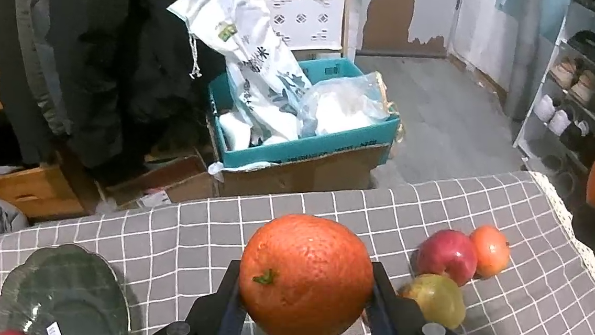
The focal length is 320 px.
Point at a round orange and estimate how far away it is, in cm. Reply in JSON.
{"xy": [304, 271], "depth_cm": 9.0}
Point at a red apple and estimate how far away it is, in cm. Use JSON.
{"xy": [447, 252], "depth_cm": 33.0}
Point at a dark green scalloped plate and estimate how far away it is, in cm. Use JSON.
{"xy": [65, 285], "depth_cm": 31.7}
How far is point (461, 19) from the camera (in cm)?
154.9
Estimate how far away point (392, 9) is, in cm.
151.0
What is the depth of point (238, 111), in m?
0.649
